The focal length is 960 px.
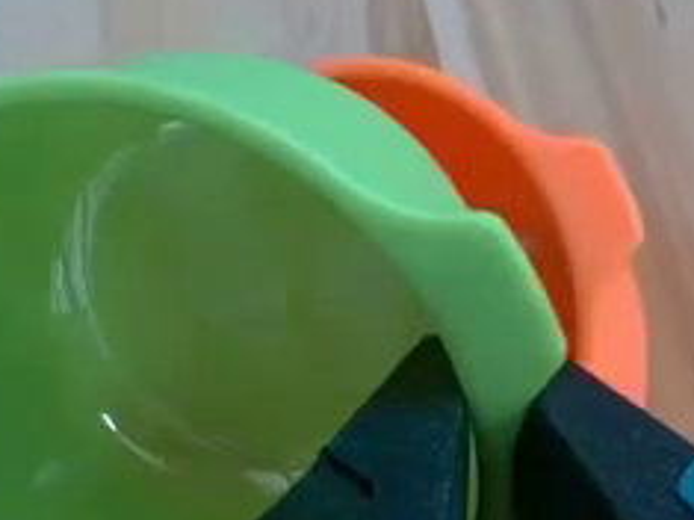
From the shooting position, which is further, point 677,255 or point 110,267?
point 677,255

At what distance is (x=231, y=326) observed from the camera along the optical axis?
14.2 cm

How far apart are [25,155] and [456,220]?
0.06m

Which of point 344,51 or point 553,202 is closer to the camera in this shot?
point 553,202

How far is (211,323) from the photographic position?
0.14 m

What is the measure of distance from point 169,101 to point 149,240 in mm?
44

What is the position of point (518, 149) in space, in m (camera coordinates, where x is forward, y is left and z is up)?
(0.140, -0.026, 0.016)

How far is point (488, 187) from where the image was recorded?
142 mm

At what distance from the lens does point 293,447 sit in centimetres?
14.4

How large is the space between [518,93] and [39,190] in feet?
0.33

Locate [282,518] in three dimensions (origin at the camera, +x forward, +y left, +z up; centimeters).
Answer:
(6.6, 0.4, -1.7)

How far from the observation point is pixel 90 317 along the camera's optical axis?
145 mm

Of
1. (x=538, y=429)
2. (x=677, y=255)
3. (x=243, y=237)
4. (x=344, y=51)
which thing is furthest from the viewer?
(x=344, y=51)

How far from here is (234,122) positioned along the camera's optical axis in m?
0.10

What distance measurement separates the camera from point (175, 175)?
0.444ft

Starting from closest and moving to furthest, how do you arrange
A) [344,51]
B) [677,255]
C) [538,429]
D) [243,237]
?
[538,429] < [243,237] < [677,255] < [344,51]

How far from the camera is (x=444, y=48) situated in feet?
0.66

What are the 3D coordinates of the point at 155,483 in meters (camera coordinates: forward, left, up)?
(0.147, 0.028, -0.033)

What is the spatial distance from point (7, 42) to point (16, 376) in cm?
16.4

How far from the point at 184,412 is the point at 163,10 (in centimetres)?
13.3

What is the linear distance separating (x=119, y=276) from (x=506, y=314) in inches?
2.73

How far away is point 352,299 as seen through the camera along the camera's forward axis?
133 millimetres

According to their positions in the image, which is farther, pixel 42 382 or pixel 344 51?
pixel 344 51
